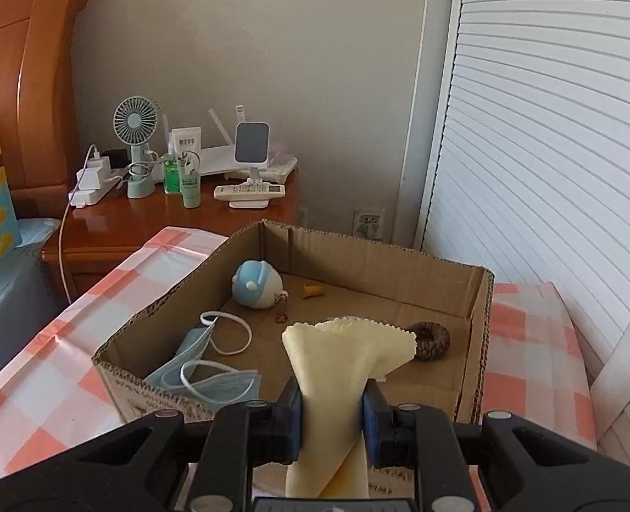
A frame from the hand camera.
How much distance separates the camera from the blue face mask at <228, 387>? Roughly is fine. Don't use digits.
eleven inches
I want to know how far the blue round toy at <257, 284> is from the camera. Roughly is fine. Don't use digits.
fifteen inches
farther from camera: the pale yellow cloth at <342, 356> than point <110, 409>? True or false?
false
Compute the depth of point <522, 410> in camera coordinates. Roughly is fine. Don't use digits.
twelve inches
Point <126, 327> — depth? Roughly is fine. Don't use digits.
eleven inches
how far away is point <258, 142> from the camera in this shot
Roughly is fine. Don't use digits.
thirty inches
